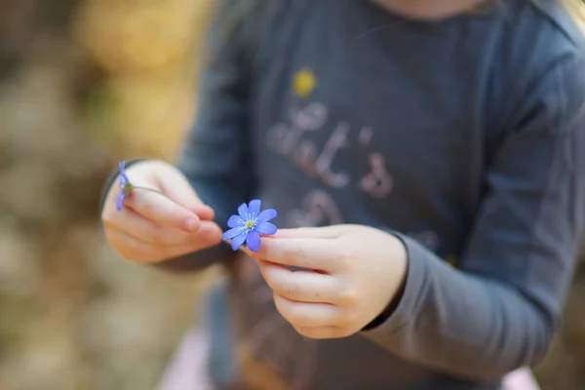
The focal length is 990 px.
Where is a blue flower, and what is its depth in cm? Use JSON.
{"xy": [250, 225], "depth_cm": 53.3}
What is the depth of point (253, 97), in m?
0.782
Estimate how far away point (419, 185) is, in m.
0.695
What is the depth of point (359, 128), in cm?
69.7
